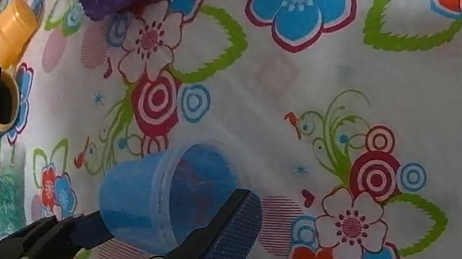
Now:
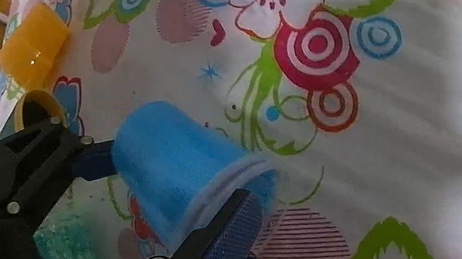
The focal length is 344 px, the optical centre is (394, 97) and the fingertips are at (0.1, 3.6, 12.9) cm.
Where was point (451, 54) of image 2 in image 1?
[239, 132]
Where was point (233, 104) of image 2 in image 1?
[104, 128]
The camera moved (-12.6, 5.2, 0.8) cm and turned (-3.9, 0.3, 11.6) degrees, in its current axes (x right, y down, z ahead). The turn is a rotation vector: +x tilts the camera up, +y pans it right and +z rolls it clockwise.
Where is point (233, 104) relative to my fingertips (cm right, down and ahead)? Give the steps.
Match in image 1: (104, 128)
Lens distortion: too large to triangulate
Depth ≈ 19.3 cm
Right of the camera ≈ -9.8 cm
Down from the camera ≈ 0.4 cm
From the fingertips = (right, down, depth) − fingertips = (-9.8, 0.4, 19.3) − (0.1, 3.6, 12.9) = (-9.9, -3.2, 6.4) cm
Would closing now pinch that exact spot? no
